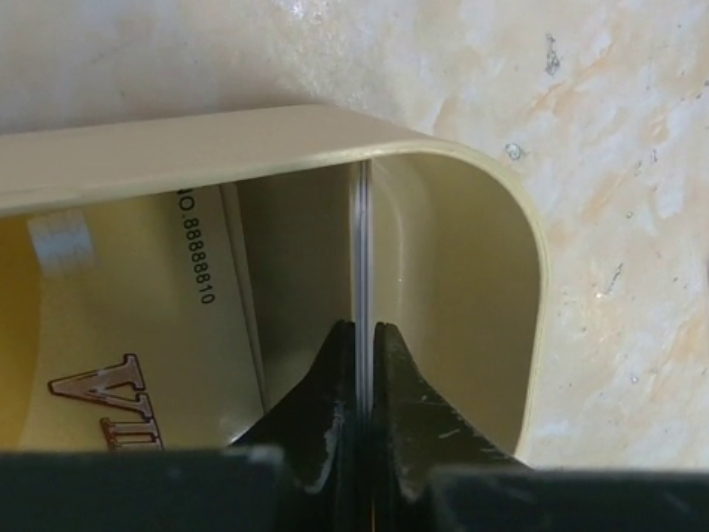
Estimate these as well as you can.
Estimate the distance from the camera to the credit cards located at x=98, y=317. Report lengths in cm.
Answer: about 11.1 centimeters
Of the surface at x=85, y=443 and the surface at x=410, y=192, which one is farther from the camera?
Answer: the surface at x=410, y=192
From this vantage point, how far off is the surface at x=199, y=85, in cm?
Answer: about 12.3 centimeters
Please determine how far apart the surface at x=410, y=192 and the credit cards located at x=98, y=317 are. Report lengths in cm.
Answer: about 7.2 centimeters
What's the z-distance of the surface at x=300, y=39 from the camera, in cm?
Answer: about 12.9 centimeters
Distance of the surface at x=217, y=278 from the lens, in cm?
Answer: about 12.3 centimeters
